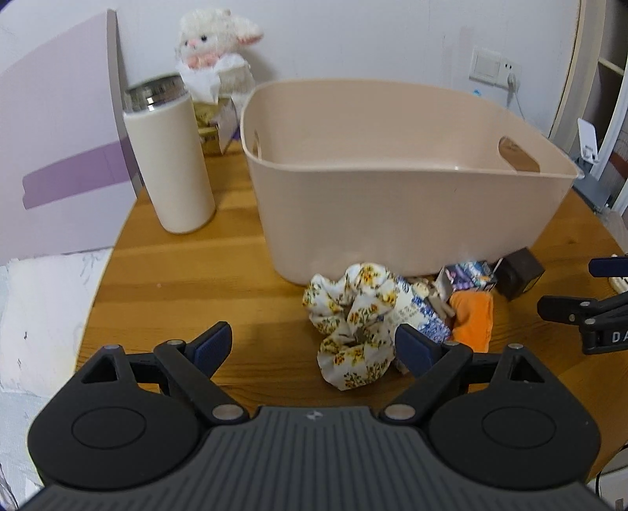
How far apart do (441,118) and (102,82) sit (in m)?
0.60

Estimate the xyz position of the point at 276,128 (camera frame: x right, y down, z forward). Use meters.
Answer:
(-0.043, -0.143, 0.303)

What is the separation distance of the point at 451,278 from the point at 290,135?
9.12 inches

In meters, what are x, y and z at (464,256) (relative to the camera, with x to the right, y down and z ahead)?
(0.125, 0.000, 0.222)

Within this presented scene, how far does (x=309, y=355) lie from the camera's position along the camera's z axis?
0.20 meters

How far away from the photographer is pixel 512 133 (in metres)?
0.27

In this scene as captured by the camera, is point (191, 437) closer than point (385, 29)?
Yes

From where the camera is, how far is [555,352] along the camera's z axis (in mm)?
187

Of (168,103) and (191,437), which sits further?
(168,103)

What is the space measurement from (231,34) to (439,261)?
0.47m

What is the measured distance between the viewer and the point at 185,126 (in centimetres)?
21.4

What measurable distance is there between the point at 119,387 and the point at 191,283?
191 millimetres

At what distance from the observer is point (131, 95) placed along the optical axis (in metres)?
0.18

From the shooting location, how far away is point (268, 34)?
45.0 centimetres

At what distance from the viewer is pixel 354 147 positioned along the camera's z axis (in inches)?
13.51

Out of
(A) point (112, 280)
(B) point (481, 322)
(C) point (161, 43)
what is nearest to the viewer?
(B) point (481, 322)

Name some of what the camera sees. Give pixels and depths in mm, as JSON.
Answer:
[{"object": "tissue box", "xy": [211, 130], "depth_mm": 365}, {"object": "floral fabric scrunchie", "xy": [353, 318], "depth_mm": 180}, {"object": "beige plastic bin", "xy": [393, 204], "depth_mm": 167}, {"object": "plush lamb", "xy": [213, 51], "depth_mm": 375}, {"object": "purple printed box", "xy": [467, 273], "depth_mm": 220}, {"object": "dark cube box", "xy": [521, 271], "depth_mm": 212}]

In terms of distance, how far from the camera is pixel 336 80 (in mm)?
282
